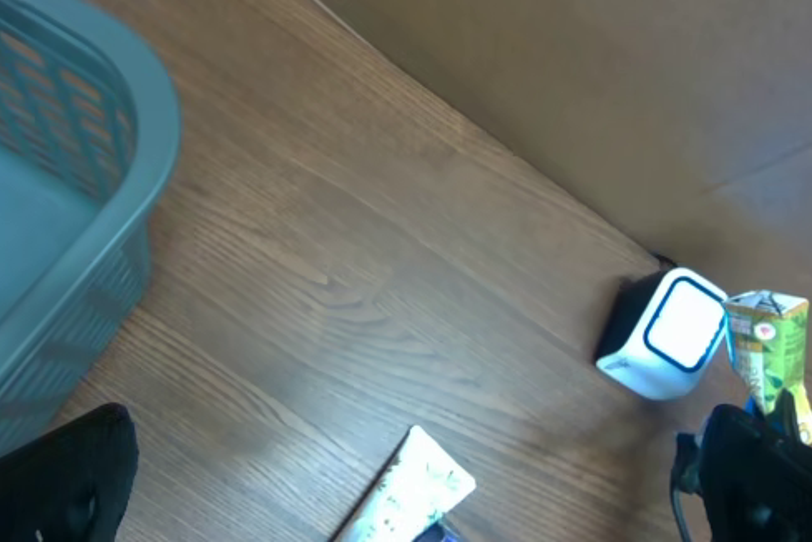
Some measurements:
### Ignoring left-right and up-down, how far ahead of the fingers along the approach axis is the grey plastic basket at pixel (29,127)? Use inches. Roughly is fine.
12in

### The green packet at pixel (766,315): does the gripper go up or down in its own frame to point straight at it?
down

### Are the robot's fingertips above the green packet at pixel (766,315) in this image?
no

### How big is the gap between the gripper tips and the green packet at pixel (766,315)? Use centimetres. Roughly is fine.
43cm

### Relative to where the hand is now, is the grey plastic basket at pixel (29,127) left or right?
left

